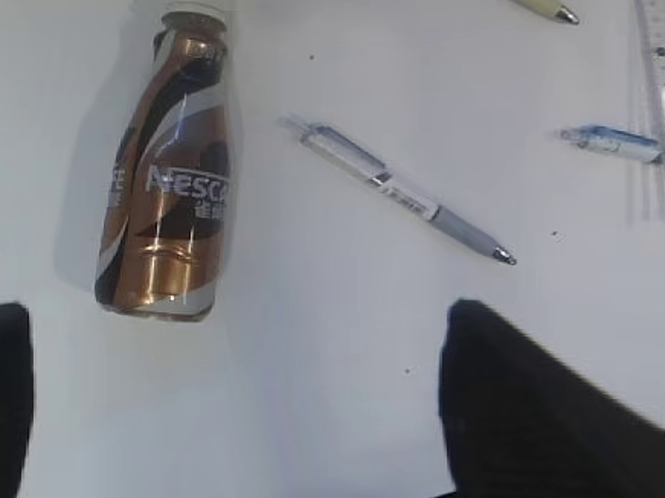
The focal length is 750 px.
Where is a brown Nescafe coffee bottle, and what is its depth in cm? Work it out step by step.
Pixel: (171, 171)
Edge pixels: (123, 141), (227, 157)
Size in pixels = sqrt((227 - 123)**2 + (157 - 141)**2) = 105 px
Physical size ~ 5.0 cm
Distance = focal length * physical size / size in pixels = 750 * 5.0 / 105 = 35.7 cm
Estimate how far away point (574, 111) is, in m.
0.436
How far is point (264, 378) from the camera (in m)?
0.396
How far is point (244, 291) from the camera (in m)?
0.397
